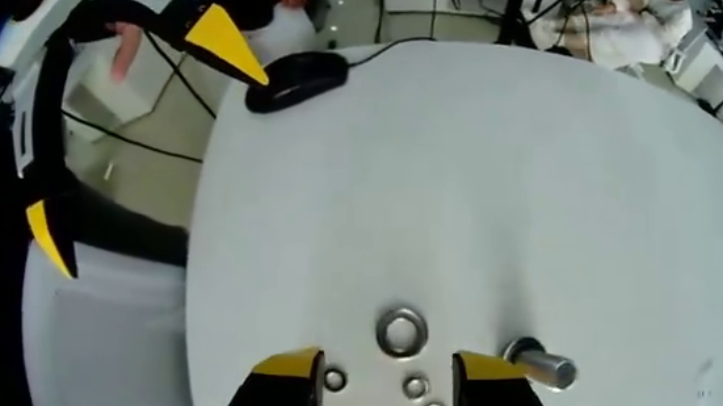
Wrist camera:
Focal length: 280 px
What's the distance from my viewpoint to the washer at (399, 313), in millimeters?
184 mm

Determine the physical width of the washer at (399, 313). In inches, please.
1.3 in

